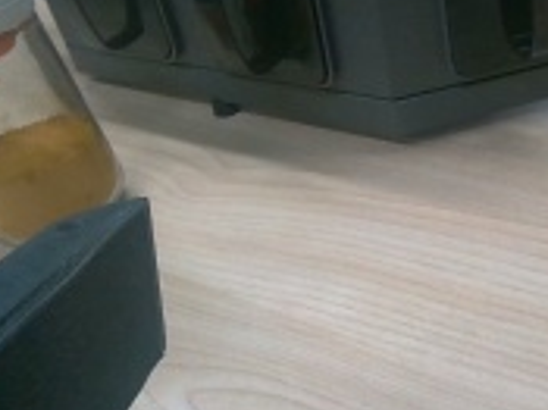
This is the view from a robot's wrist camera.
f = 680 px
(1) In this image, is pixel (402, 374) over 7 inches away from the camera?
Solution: yes
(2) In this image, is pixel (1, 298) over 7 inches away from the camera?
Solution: no
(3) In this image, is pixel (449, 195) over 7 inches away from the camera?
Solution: yes
